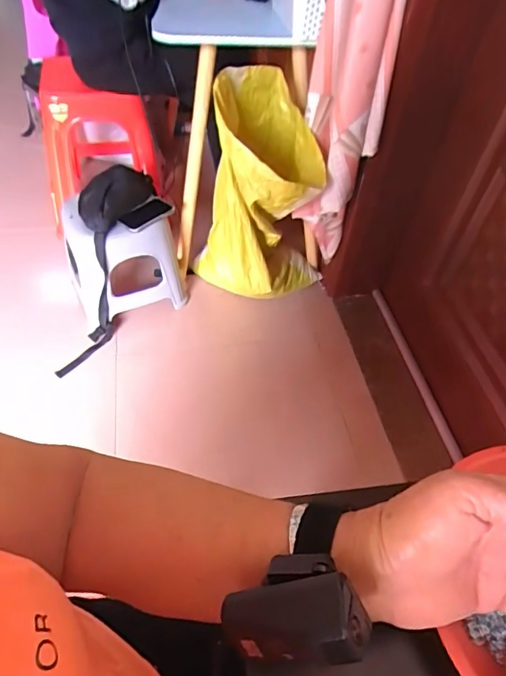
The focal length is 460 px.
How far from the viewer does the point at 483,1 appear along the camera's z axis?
0.87 metres

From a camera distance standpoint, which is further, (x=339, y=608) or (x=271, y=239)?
(x=271, y=239)

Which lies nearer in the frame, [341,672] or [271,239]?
[341,672]

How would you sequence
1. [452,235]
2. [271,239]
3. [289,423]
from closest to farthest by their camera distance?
1. [452,235]
2. [271,239]
3. [289,423]

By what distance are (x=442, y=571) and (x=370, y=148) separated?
3.397 ft

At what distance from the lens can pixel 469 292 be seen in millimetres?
1078

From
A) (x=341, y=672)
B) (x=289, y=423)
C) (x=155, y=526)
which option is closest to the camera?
(x=155, y=526)

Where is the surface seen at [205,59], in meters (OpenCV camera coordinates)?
(-0.110, -0.639, 1.065)

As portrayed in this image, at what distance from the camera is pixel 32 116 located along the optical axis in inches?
79.06

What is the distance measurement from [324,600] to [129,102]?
1470 millimetres

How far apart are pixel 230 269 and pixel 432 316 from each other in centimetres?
61.2

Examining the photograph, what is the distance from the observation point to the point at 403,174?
1.20 m

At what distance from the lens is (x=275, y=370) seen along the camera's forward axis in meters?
1.48

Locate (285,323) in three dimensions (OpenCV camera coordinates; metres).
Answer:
(0.105, -0.048, 1.489)

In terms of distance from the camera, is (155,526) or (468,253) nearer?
(155,526)

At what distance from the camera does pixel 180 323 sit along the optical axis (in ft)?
4.89

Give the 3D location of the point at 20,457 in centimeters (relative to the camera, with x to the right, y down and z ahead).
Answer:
(-14.9, 7.6, 29.5)

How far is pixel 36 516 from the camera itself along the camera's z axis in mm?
285

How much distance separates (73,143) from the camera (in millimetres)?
1752

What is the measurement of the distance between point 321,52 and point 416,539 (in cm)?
107.2

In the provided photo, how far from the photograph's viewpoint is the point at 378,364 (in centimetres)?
138.3

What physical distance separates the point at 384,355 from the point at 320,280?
35.3 cm

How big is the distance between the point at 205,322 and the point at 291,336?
11.08 inches
